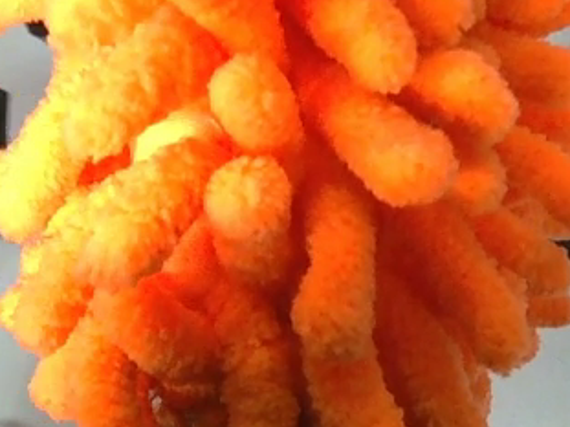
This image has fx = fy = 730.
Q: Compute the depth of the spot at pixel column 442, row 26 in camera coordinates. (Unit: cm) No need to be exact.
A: 9
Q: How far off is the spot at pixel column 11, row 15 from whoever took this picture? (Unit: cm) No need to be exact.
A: 9
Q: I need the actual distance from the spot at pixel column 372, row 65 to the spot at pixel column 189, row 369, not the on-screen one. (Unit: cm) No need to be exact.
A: 4
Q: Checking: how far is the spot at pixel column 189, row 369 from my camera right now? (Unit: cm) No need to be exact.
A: 8
